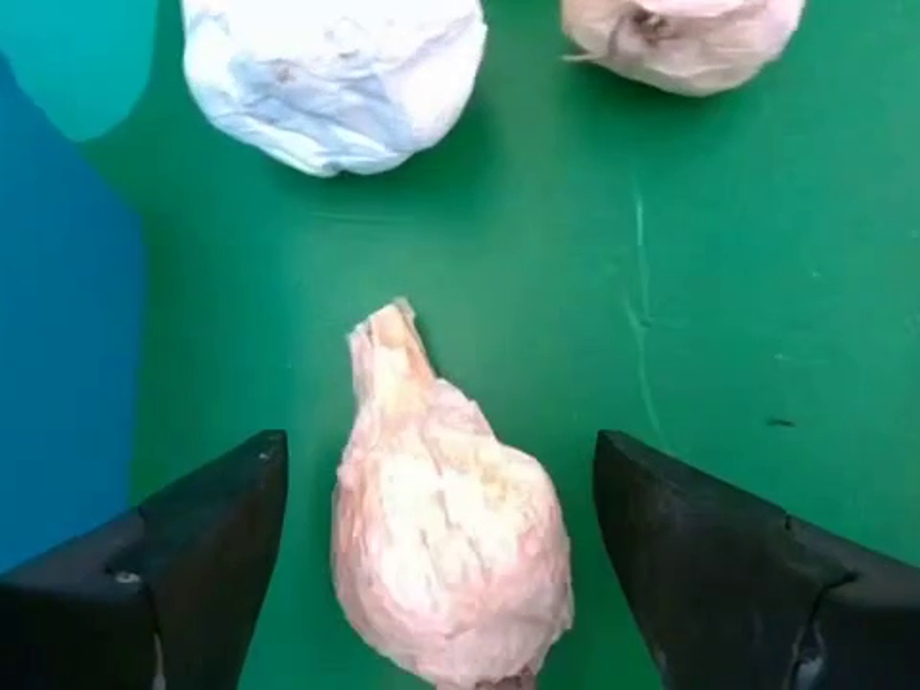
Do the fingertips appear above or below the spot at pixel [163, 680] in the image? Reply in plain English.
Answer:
In the image, the fingertips are above the spot at pixel [163, 680].
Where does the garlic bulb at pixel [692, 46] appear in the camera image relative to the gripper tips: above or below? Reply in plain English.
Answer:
The garlic bulb at pixel [692, 46] appears above the gripper tips in the camera image.
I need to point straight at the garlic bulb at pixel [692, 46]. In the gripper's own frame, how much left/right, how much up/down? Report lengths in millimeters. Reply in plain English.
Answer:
To center the garlic bulb at pixel [692, 46] on the tool axis, the gripper moves 41 mm right and 68 mm up.
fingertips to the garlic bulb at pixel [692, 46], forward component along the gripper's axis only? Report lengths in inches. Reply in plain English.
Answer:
Moving straight along its axis, the tool tip reaches the level of the garlic bulb at pixel [692, 46] after 0.7 in.
